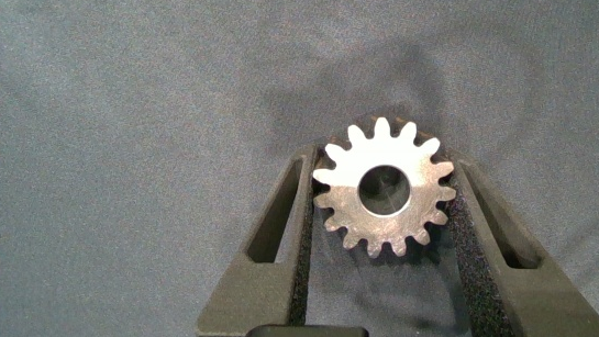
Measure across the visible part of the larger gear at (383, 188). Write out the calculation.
Actual size ≈ 3.9 cm
Edge pixels: (378, 119), (388, 242)
Size in the image = √((388 − 378)² + (242 − 119)²) = 123 px
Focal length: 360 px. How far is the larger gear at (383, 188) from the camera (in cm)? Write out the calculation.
Distance = focal length × actual size ÷ size in the image = 360 × 3.9 ÷ 123 = 11.4 cm
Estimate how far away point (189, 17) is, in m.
0.115
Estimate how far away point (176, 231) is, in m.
0.129
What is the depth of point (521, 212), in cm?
13.0
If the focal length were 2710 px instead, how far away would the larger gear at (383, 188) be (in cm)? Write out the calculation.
Distance = focal length × actual size ÷ size in the image = 2710 × 3.9 ÷ 123 = 85.9 cm
